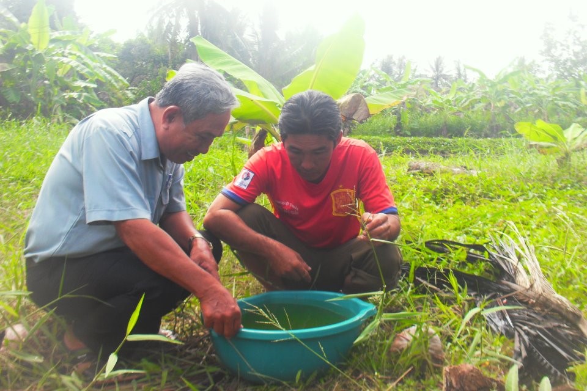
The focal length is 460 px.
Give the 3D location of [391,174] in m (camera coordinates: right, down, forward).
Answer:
(1.04, -0.22, 4.86)

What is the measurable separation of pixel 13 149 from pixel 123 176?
337 centimetres

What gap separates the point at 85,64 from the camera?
7.93 metres

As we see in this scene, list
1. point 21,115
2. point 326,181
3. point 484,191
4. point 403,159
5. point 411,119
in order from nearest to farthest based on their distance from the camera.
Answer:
1. point 326,181
2. point 484,191
3. point 403,159
4. point 21,115
5. point 411,119

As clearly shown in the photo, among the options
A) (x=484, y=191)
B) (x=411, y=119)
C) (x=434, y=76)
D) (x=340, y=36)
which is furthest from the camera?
(x=434, y=76)

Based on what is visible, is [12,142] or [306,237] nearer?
[306,237]

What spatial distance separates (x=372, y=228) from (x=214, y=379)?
2.86 ft

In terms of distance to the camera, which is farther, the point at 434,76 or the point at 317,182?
the point at 434,76

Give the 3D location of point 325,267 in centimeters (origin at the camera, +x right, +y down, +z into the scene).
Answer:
(16, 37, 235)

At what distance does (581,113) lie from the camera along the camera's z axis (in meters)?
10.4

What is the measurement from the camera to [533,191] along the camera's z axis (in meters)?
4.25

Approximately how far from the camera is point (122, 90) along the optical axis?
429 inches

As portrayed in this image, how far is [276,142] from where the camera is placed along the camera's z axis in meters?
3.67

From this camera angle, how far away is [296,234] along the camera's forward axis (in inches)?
95.5

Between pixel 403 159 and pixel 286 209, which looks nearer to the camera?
pixel 286 209

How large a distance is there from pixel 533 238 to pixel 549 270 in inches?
21.3

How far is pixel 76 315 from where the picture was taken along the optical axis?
1761 mm

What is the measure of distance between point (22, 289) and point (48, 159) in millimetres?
2592

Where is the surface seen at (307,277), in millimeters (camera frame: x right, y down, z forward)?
(67, 384, 2139)

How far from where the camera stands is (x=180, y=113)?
1769mm

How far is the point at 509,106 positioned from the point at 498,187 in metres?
8.44

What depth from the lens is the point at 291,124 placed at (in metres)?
2.09

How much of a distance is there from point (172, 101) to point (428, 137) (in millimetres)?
11094
